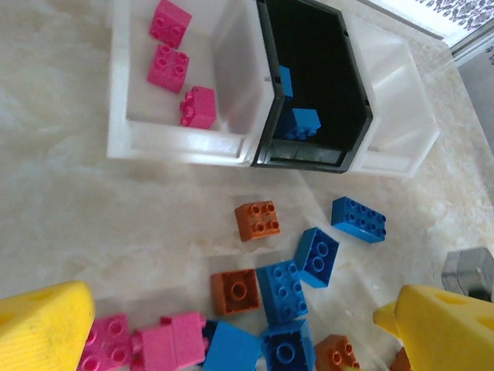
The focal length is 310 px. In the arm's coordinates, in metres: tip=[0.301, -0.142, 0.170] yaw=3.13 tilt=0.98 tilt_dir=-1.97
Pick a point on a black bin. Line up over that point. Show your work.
Black bin: at (309, 86)
Going straight down, the gripper lands at: (136, 312)
Error right in the image ≈ 0.163 m
Error up in the image ≈ 0.261 m
Image right, in the arm's axes = (cos(yaw), sin(yaw)) = (cos(3.13), sin(3.13)) = (-1.000, 0.012)
Image up, in the arm's axes = (-sin(yaw), cos(yaw)) = (-0.012, -1.000)
Move = error right · image right + error up · image up = 0.163 · (-1.000, 0.012) + 0.261 · (-0.012, -1.000) = (-0.166, -0.259) m
New position = tip + move = (0.301, -0.142) + (-0.166, -0.259) = (0.135, -0.401) m
Distance to move = √((-0.166)² + (-0.259)²) = 0.308 m
Lined up before the move (within 0.02 m)? 0.308 ≥ 0.02, so no
